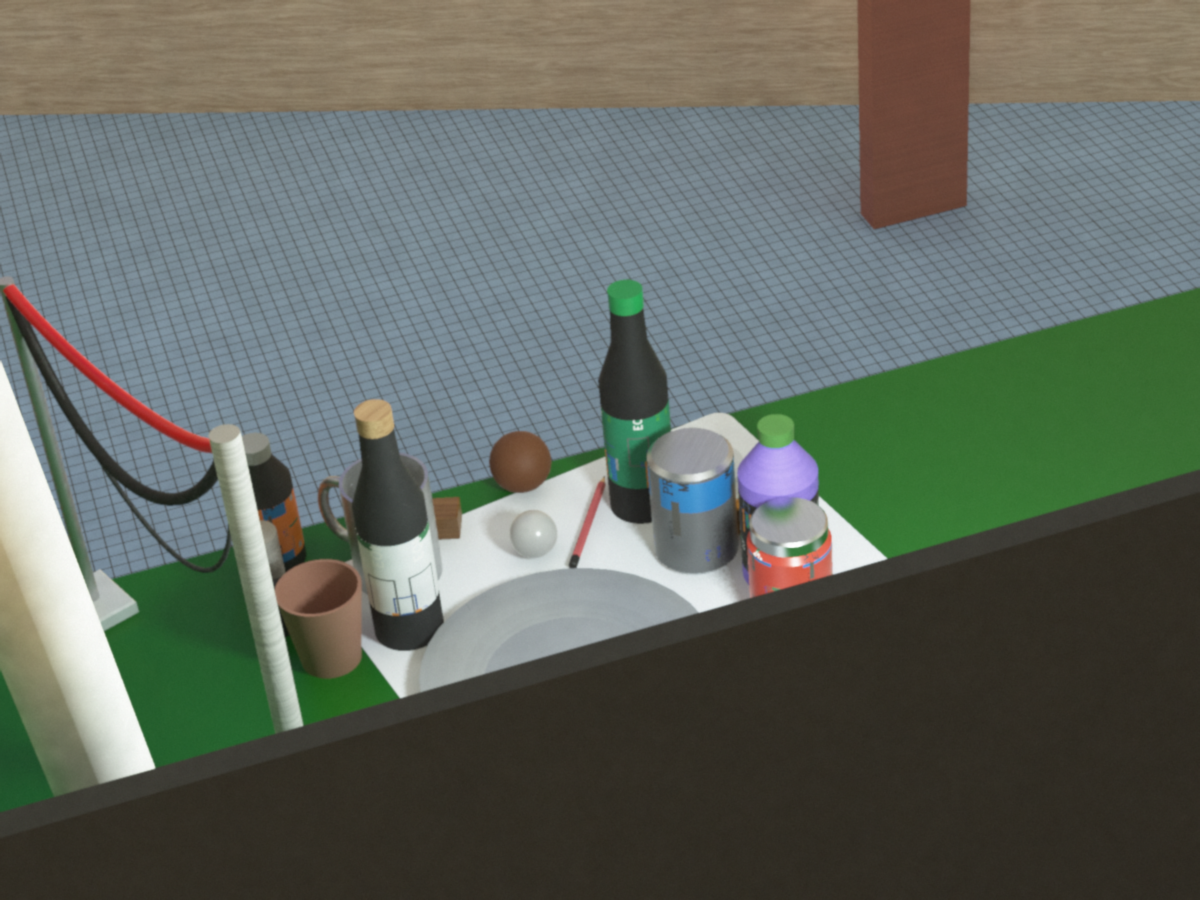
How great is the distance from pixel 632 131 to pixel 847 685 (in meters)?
3.140

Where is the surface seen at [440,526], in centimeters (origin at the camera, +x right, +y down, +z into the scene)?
(-14.2, 6.8, 209.3)

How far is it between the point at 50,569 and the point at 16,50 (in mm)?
3469

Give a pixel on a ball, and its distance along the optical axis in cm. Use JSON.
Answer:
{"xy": [533, 534], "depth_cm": 204.5}

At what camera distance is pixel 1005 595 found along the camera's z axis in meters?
1.455

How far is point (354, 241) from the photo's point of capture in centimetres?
426.1

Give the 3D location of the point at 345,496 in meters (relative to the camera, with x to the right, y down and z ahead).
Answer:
(-0.216, 0.039, 1.994)

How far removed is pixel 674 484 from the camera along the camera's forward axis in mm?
1976

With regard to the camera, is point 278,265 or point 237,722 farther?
point 278,265

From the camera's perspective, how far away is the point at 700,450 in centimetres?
199.7

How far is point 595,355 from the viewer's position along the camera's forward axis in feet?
12.838

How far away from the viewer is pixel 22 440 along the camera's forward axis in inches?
53.72

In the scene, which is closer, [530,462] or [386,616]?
[386,616]

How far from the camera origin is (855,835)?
1.536 meters

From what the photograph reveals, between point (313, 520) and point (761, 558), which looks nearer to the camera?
point (761, 558)

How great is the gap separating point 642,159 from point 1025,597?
119.11 inches

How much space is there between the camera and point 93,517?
3669mm

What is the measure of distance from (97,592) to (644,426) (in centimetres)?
49.8
